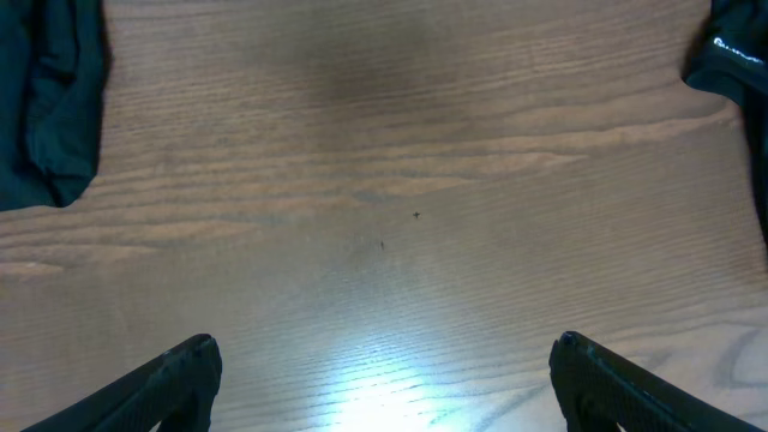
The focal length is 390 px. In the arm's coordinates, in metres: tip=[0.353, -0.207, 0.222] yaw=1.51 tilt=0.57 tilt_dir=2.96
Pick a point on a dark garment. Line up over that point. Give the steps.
Dark garment: pixel (52, 29)
Spot straight below the gripper: (362, 287)
Error right in the picture ≈ -0.247 m
Error up in the picture ≈ 0.199 m
Picture right, in the arm's axes = (cos(yaw), sin(yaw)) = (cos(1.51), sin(1.51)) = (0.061, 0.998)
Picture up, in the arm's axes = (-sin(yaw), cos(yaw)) = (-0.998, 0.061)
Move = error right * picture right + error up * picture up = -0.247 * (0.061, 0.998) + 0.199 * (-0.998, 0.061) = (-0.214, -0.234) m
New position = tip + move = (0.353, -0.207) + (-0.214, -0.234) = (0.139, -0.441) m
Length of the move = sqrt((-0.214)^2 + (-0.234)^2) = 0.317 m
Already lined up (within 0.02 m)? 0.317 >= 0.02, so no
